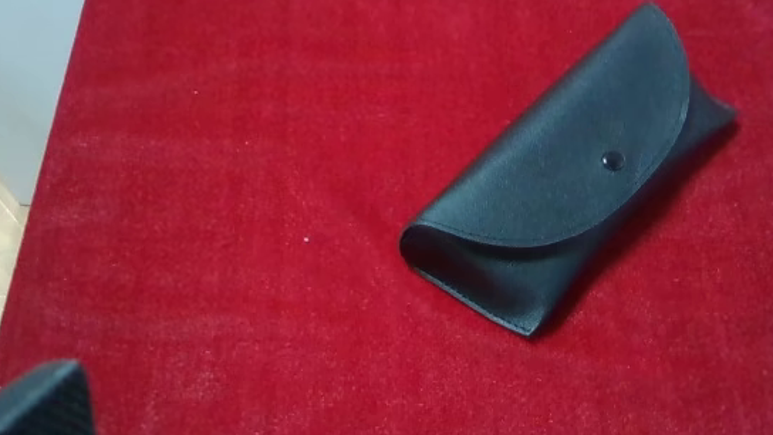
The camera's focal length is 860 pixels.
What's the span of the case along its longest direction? Approximately 15.6 cm
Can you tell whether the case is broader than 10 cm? No
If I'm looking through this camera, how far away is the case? Approximately 38.1 cm
